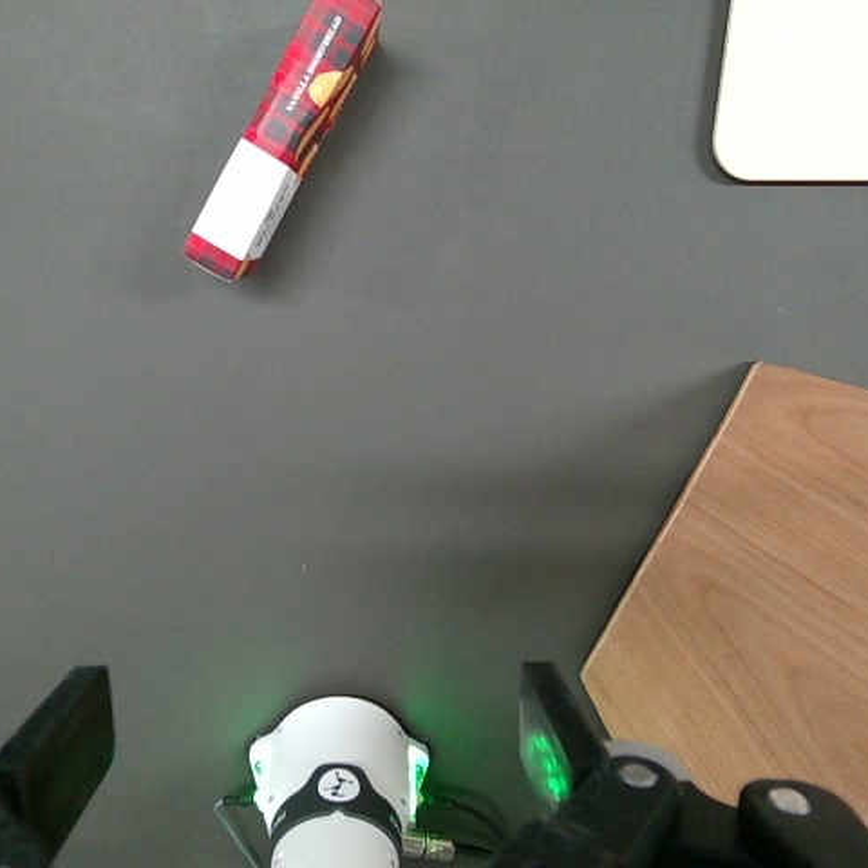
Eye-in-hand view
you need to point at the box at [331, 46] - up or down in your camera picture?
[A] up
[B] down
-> A
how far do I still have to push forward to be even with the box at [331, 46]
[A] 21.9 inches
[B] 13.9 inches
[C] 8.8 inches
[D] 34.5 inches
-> B
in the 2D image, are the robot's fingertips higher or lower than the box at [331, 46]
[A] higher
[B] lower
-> B
